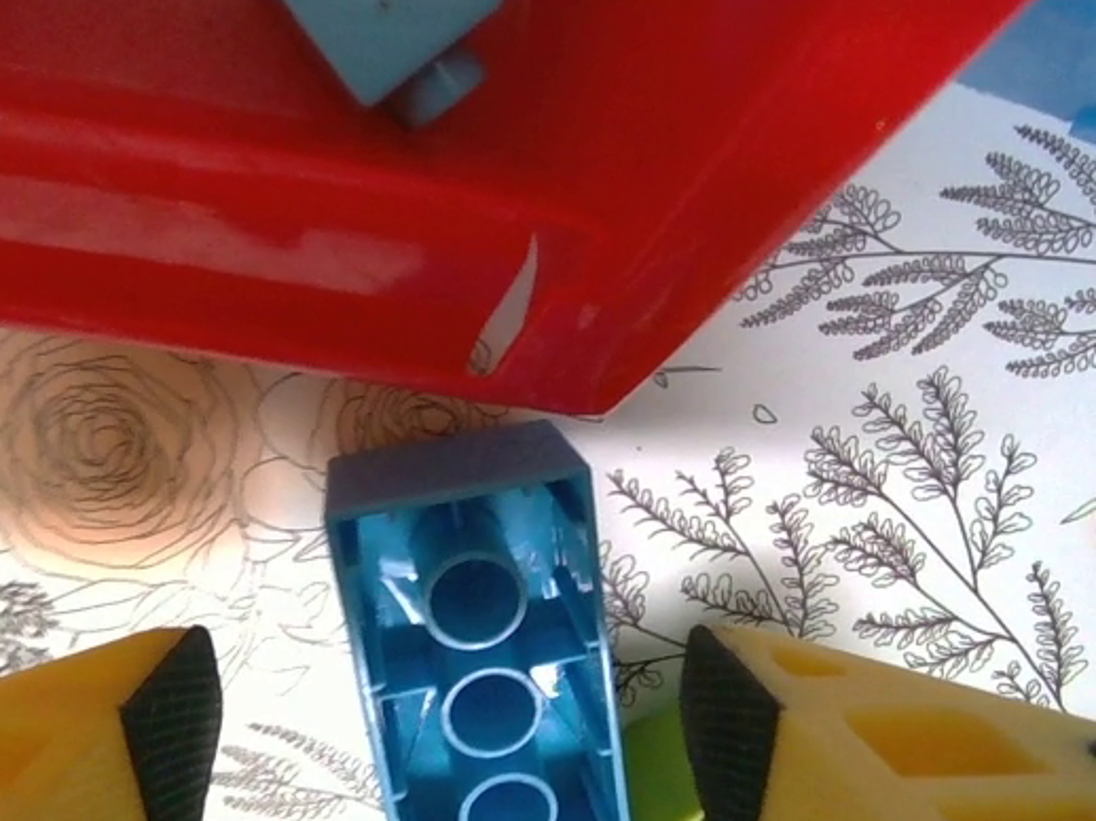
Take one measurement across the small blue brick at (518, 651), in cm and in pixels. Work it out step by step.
Actual size ≈ 3.0 cm
Endpoints: (357, 670), (605, 642)
Apparent size = √((605 - 357)² + (670 - 642)²) = 250 px
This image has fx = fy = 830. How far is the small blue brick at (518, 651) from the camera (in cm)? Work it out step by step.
Distance = focal length · actual size / apparent size = 830 · 3.0 / 250 = 10.0 cm
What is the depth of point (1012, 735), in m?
0.064
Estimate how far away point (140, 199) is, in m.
0.068
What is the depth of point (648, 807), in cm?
11.4
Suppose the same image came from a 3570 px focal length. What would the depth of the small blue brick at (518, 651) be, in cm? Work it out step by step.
Distance = focal length · actual size / apparent size = 3570 · 3.0 / 250 = 42.8 cm
